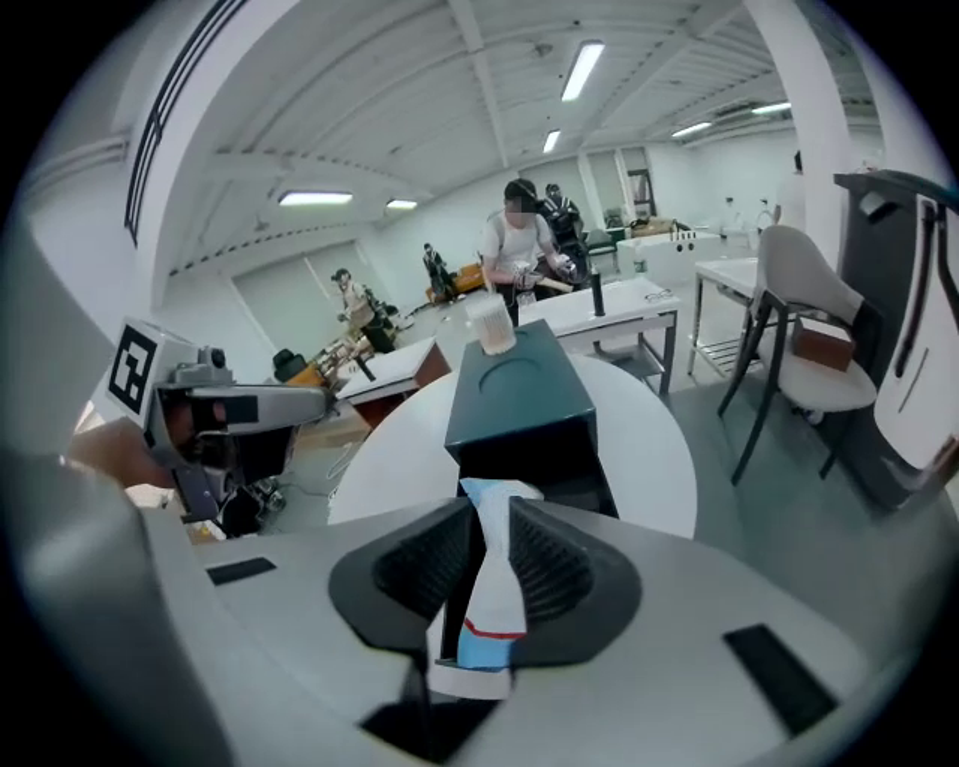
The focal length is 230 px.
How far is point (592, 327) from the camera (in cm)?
88.4
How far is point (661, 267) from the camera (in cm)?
254.6
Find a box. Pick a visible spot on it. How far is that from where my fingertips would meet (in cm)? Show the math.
Where the fingertips would meet: at (471, 493), depth ≈ 10.7 cm
Box: at (525, 414), depth ≈ 22.6 cm
Forward = object depth - fingertip depth = 22.6 - 10.7 = 11.9 cm
Right of the fingertips ≈ 4.7 cm
Down from the fingertips ≈ -2.5 cm
Distance = sqrt(forward^2 + right^2 + down^2) = sqrt(11.9^2 + 4.7^2 + (-2.5)^2) = 13.0 cm
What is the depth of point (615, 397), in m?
0.28
